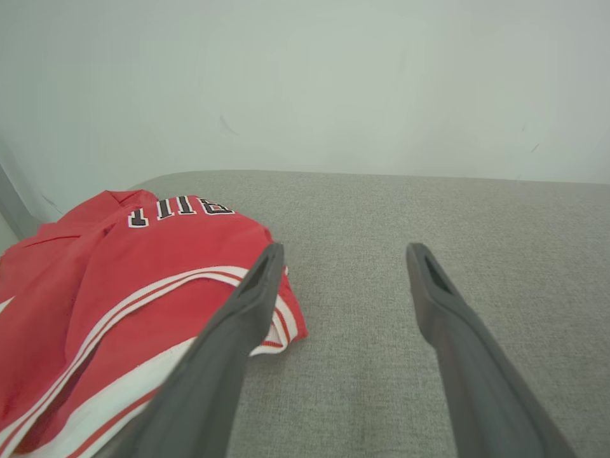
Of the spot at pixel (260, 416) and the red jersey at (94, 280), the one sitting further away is the red jersey at (94, 280).
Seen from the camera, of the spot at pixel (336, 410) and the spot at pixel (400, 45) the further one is the spot at pixel (400, 45).
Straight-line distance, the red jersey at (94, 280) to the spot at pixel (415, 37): 50 centimeters.
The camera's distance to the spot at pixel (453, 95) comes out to 47 centimeters.
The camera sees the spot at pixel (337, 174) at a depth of 40 centimeters.
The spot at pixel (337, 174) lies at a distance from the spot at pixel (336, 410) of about 29 centimeters.
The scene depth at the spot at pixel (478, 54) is 44 centimeters.
